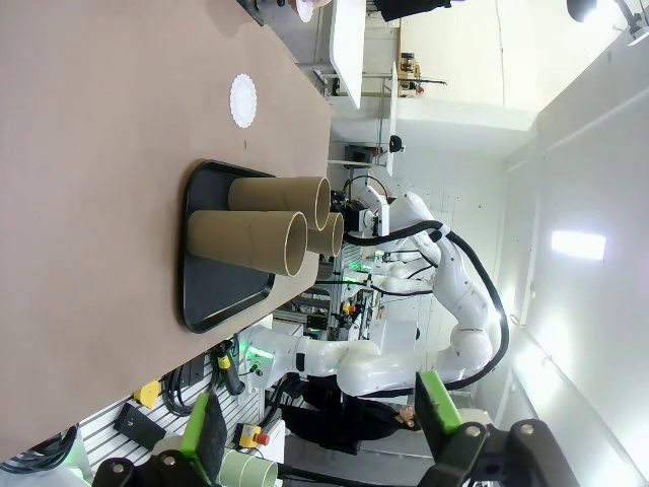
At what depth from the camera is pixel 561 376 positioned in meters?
2.377

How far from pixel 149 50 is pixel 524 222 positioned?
168.33 inches

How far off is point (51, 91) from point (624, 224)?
2.842 meters

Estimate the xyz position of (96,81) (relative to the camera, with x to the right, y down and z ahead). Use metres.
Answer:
(-0.219, -0.168, 0.293)

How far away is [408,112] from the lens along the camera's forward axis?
4.024m

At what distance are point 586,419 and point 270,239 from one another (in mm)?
2645

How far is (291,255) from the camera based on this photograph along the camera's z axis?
0.498 metres

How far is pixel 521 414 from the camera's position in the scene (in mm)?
2886

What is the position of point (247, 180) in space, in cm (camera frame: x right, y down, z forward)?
(-11.3, -11.5, 58.2)

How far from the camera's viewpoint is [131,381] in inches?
16.15

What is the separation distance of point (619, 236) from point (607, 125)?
91.8cm

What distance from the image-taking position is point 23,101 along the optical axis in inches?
8.45

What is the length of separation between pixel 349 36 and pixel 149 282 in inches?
61.46

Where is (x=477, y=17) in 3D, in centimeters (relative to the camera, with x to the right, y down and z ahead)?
(195.9, -286.9, 359.3)

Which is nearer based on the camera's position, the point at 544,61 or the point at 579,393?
the point at 579,393

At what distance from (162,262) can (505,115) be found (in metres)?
4.318

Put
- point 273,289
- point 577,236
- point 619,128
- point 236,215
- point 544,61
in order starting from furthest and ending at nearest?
point 544,61 → point 577,236 → point 619,128 → point 273,289 → point 236,215

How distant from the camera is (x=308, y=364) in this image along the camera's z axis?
1007mm

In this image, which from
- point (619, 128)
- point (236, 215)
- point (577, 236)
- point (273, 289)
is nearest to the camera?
point (236, 215)

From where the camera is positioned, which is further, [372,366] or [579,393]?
[579,393]

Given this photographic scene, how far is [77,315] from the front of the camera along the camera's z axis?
0.317 m

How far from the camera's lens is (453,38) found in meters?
3.734

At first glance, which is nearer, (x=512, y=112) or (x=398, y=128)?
(x=512, y=112)
